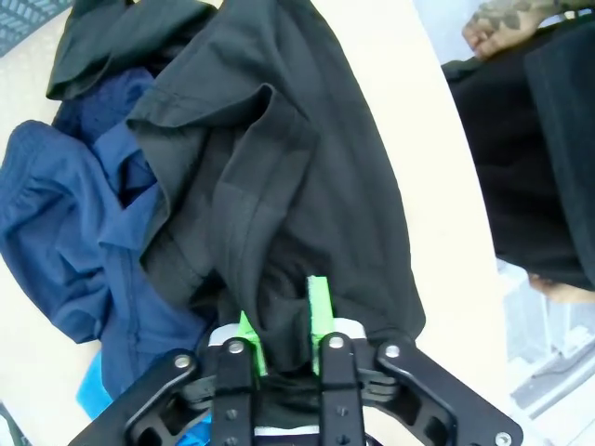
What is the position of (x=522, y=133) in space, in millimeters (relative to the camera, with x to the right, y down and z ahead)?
(270, -119, 333)

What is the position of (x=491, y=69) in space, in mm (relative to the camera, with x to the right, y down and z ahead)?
(262, -220, 368)

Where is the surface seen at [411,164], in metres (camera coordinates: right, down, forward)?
(0.091, -0.054, 0.258)

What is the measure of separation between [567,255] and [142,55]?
0.467 m

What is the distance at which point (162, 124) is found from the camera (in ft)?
0.457

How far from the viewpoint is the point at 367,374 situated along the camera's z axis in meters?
0.090

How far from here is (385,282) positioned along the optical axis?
164mm

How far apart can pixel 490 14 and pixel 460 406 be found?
1.607 feet

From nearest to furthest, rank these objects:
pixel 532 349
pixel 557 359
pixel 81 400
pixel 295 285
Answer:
1. pixel 295 285
2. pixel 81 400
3. pixel 532 349
4. pixel 557 359

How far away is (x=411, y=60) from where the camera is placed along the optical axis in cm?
24.5

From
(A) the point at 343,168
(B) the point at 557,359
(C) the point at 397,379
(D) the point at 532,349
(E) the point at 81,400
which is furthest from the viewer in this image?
(B) the point at 557,359

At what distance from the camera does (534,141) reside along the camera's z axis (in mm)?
314

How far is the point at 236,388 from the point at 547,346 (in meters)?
1.734

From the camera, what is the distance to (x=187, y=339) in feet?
0.571

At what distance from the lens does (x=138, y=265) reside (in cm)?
16.9

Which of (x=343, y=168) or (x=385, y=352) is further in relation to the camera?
(x=343, y=168)

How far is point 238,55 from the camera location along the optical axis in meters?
0.144

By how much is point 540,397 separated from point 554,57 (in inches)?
77.44

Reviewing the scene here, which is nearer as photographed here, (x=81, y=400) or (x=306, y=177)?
(x=306, y=177)

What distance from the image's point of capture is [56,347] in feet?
0.858

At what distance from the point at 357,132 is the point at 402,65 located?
125mm

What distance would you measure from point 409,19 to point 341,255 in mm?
225
